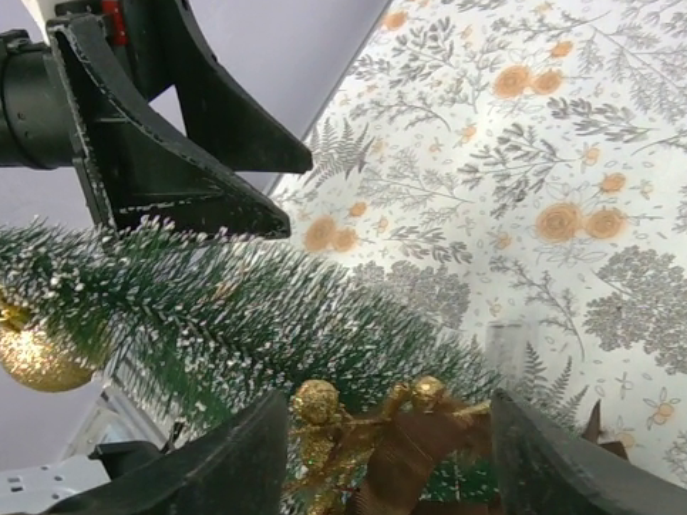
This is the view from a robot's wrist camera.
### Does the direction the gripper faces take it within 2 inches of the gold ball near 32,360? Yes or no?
no

